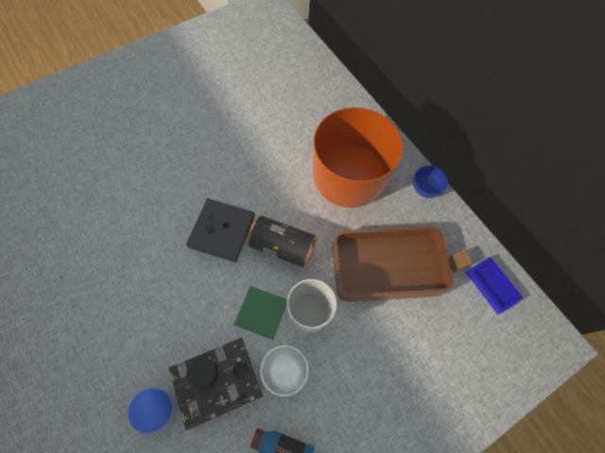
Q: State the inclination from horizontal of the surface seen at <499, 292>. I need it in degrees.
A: 1 degree
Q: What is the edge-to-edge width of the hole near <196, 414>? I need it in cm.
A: 1.3 centimetres
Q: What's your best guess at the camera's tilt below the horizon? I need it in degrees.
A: 67 degrees
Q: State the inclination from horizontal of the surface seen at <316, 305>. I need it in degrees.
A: 0 degrees
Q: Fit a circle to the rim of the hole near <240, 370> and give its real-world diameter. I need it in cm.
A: 2.7 centimetres
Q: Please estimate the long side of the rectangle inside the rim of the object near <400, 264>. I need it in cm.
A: 20.2 centimetres
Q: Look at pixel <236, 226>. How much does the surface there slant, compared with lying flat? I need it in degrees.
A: 0 degrees
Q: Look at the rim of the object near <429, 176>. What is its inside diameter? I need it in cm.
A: 6.4 centimetres
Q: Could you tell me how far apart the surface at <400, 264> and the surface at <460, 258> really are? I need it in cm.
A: 11.4 centimetres
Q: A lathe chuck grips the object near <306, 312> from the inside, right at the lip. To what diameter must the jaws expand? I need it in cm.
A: 7.7 centimetres
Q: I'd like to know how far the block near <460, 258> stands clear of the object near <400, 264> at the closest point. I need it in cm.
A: 1.2 centimetres
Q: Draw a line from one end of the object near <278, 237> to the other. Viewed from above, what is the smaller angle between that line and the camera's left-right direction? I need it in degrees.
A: 21 degrees
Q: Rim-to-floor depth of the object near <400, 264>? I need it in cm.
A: 3.2 centimetres
